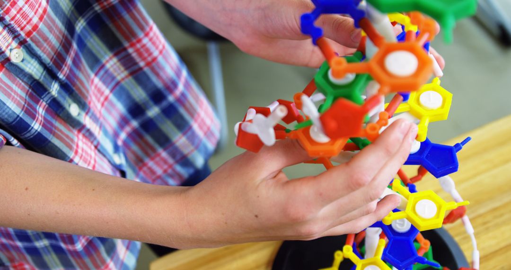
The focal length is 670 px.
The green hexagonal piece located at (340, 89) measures 3.1cm across.
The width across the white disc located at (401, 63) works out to 1.9cm.
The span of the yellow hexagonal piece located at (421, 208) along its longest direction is 6.0cm.
